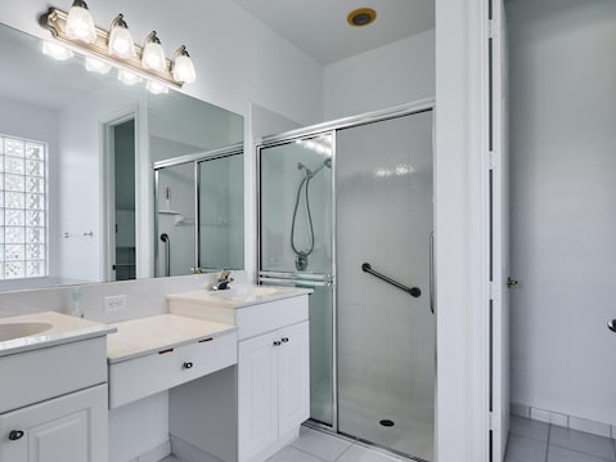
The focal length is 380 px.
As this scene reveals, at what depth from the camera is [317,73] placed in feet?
10.8

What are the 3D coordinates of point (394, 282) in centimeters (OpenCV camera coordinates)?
(50, 31, 232)

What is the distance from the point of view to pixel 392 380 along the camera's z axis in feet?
7.68

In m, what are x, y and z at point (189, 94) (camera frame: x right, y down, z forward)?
(-0.67, -0.77, 2.10)

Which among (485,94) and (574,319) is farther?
(574,319)

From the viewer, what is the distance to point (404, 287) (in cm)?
230

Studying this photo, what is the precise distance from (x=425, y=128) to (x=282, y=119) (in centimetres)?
111

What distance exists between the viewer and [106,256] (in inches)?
67.0

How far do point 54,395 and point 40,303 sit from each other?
594mm

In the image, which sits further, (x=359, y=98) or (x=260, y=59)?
(x=359, y=98)

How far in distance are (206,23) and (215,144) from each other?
0.70 meters

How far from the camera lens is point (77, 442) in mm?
1061

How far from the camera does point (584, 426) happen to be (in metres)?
2.42

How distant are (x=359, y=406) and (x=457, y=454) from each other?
2.19 feet

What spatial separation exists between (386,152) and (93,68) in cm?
161

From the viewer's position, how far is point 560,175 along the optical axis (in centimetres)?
252

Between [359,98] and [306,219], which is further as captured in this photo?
[359,98]

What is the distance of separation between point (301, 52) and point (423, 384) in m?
2.56

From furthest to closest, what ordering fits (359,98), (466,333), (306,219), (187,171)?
1. (359,98)
2. (306,219)
3. (187,171)
4. (466,333)

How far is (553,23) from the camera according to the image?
2562mm

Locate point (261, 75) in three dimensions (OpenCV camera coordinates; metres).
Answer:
(-0.34, -1.08, 2.65)

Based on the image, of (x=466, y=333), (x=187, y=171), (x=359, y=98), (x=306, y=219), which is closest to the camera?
(x=466, y=333)

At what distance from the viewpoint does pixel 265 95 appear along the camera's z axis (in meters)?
2.68
